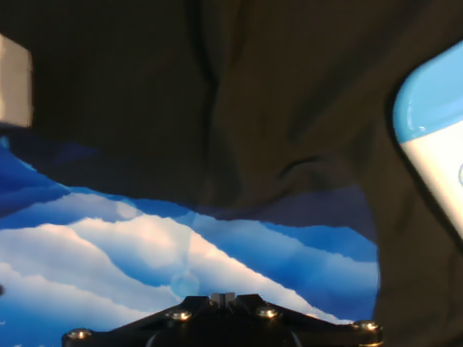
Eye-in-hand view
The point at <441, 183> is 2.2 cm above the table.
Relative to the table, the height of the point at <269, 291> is 0.0 cm.
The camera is 36.4 cm above the table.
